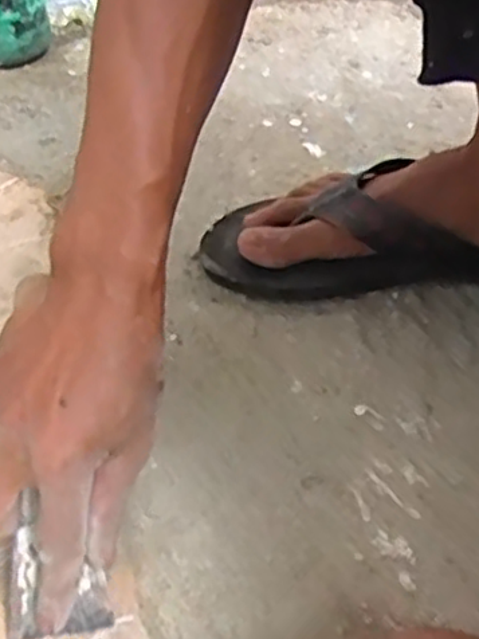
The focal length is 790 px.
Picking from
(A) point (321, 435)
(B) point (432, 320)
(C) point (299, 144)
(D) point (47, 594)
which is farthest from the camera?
(C) point (299, 144)

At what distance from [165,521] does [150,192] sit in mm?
174

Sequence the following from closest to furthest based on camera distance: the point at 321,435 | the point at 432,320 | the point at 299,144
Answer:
the point at 321,435
the point at 432,320
the point at 299,144

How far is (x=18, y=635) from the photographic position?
1.217 ft

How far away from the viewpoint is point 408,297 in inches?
21.10

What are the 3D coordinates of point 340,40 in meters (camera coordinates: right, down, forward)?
(0.110, -0.304, 0.847)

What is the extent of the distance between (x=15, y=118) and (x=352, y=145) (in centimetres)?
31.8

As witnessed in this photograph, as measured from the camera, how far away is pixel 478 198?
49.9 cm

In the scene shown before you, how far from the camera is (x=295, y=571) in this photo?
39.8 centimetres

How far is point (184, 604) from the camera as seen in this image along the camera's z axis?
385 mm

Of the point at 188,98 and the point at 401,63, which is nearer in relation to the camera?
the point at 188,98

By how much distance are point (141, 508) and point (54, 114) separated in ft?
1.45

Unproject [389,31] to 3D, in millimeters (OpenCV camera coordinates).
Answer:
(166, -318, 858)

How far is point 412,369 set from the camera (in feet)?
1.61

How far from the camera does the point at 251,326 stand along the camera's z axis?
527 mm

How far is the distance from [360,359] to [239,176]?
22.1 centimetres

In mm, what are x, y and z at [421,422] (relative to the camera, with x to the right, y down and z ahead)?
(104, 58, 462)

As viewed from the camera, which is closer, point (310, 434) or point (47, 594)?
point (47, 594)

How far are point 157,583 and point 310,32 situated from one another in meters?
0.66

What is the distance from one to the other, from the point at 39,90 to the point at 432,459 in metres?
0.54

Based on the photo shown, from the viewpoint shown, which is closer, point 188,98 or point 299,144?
point 188,98

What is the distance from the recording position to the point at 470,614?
1.265ft

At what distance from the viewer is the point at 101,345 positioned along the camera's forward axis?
0.35 m
